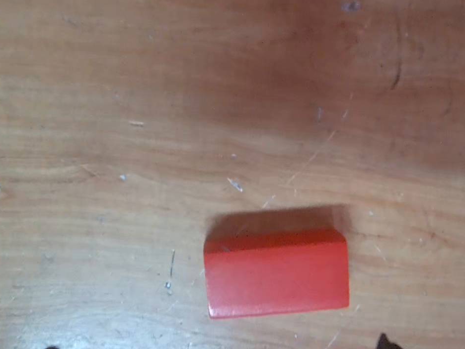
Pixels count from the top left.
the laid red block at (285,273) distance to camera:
143 millimetres
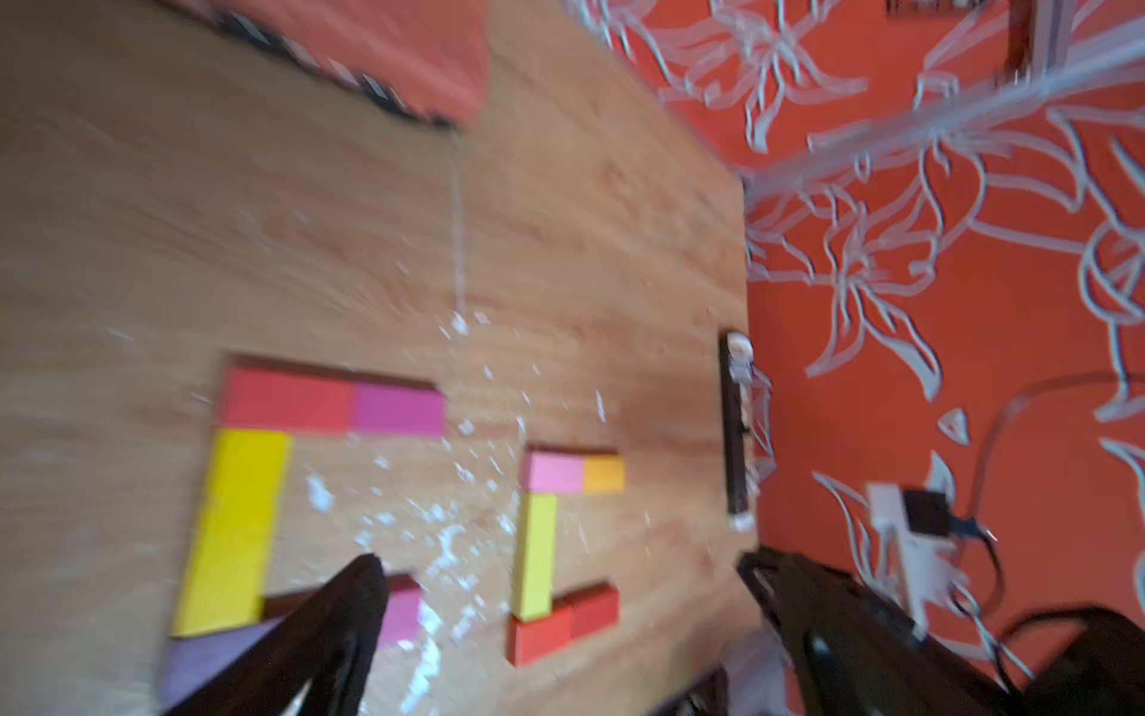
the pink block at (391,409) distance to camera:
261 millimetres
